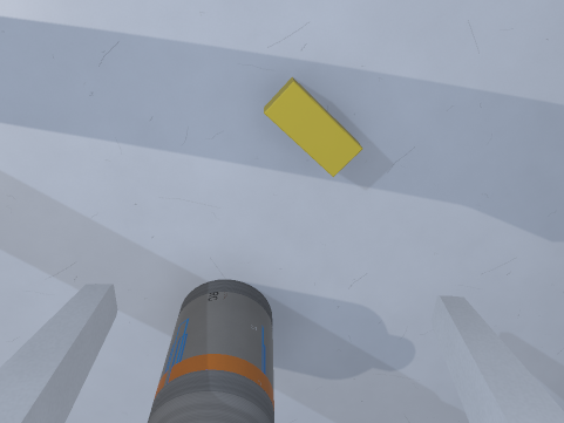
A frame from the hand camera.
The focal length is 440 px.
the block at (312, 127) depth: 25 centimetres
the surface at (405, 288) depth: 32 centimetres
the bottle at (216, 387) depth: 22 centimetres
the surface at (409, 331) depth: 34 centimetres
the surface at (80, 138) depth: 27 centimetres
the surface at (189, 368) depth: 24 centimetres
